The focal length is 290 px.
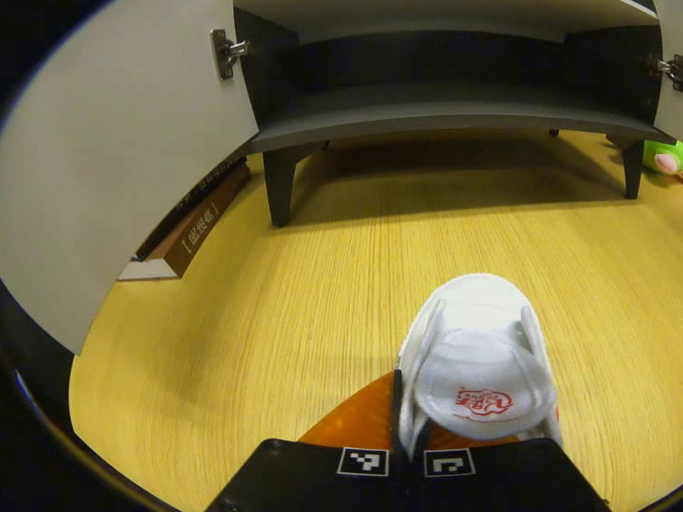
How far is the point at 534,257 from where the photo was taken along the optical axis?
0.714ft

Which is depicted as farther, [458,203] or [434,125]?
[458,203]

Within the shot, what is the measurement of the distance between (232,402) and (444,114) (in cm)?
31.9

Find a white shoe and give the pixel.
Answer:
(477, 365)

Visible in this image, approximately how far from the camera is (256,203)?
0.407 meters

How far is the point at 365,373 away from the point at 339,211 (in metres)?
0.217

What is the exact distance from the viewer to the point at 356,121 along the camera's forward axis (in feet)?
0.724

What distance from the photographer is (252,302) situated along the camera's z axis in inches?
10.59

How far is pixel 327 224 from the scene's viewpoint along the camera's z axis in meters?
0.328

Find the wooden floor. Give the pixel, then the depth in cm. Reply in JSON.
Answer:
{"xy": [247, 356], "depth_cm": 22.4}

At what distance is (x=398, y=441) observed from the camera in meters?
0.081

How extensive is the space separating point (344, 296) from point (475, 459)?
19.5cm

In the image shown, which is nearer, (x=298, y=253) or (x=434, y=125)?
(x=434, y=125)

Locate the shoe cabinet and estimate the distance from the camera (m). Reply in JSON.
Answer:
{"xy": [437, 119], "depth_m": 0.206}

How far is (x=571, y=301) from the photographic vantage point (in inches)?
6.85

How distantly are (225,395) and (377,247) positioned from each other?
21.2 cm

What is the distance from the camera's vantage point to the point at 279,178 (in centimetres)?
30.8

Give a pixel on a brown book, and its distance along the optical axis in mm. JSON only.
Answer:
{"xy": [189, 227], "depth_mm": 345}

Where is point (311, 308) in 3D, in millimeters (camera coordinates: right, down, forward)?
(-27, 51, 247)

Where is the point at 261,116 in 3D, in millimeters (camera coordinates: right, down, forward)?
(-98, -168, 275)

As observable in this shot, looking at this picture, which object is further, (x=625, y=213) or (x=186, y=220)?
(x=186, y=220)
